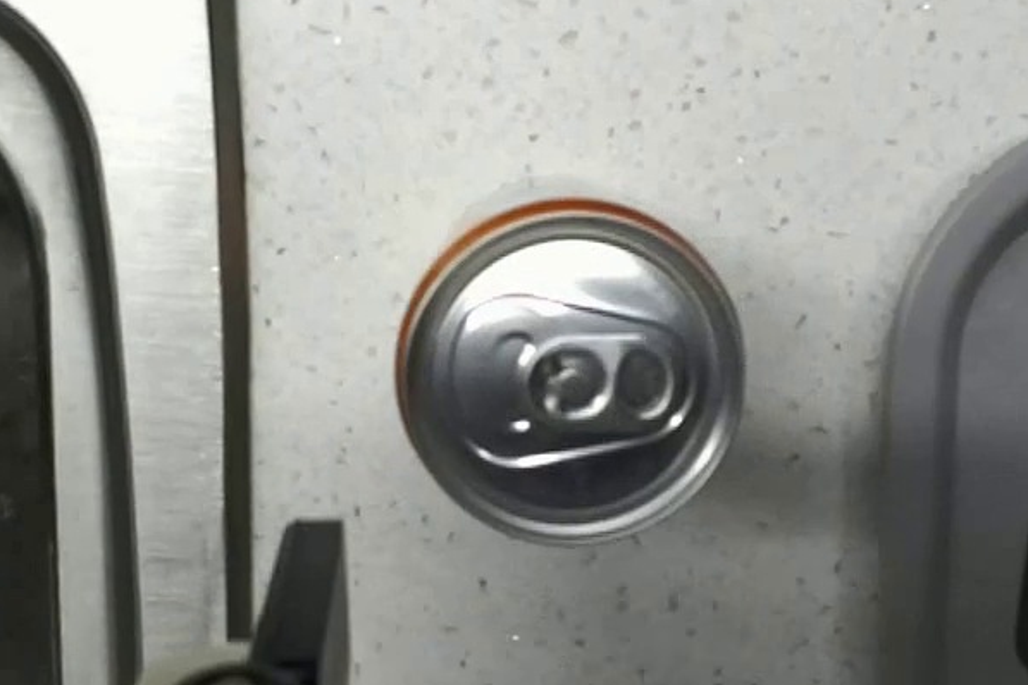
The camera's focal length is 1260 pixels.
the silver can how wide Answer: The silver can: about 56 mm.
